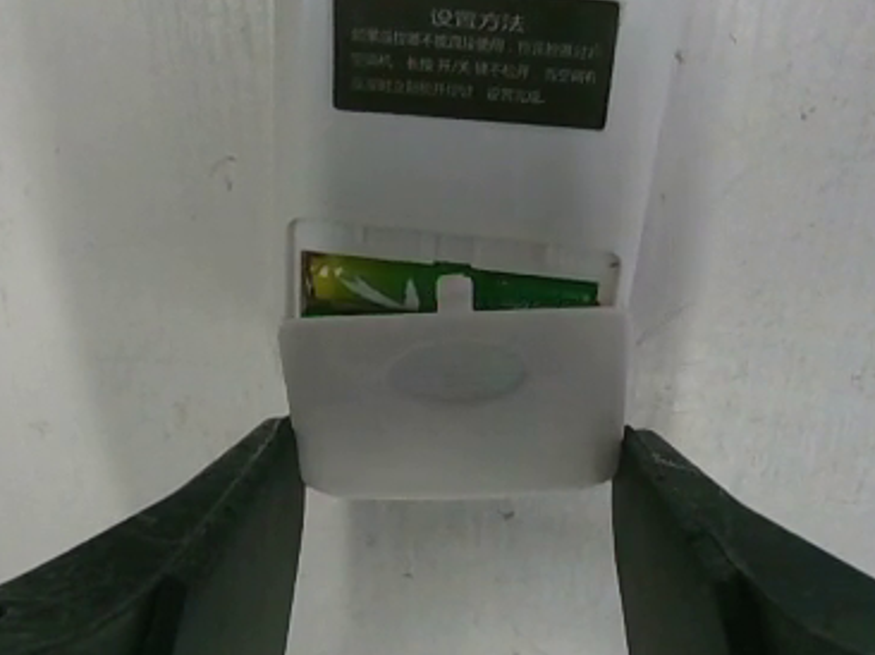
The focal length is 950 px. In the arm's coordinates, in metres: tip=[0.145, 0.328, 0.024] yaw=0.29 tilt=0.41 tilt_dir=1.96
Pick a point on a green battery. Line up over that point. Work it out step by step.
Green battery: pixel (345, 285)
Where the gripper would land: (457, 447)
Gap right in the image: about -0.017 m
Gap up in the image: about 0.028 m
Image right, in the arm's axes = (cos(yaw), sin(yaw)) = (cos(0.29), sin(0.29)) = (0.958, 0.286)
Image up, in the arm's axes = (-sin(yaw), cos(yaw)) = (-0.286, 0.958)
Move = gap right * image right + gap up * image up = -0.017 * (0.958, 0.286) + 0.028 * (-0.286, 0.958) = (-0.024, 0.022) m
Target = tip + move = (0.145, 0.328) + (-0.024, 0.022) = (0.121, 0.350) m
Length of the move = sqrt((-0.024)^2 + 0.022^2) = 0.033 m
Lined up before moving (within 0.02 m)? 0.033 >= 0.02, so no
